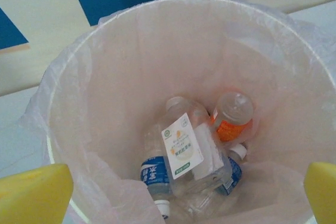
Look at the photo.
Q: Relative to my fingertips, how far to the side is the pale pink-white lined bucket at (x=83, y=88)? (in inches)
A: Left 4.0 inches.
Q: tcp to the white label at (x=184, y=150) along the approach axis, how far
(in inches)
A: Approximately 8.4 inches.
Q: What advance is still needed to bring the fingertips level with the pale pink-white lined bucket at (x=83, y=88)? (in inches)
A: Approximately 5.5 inches.
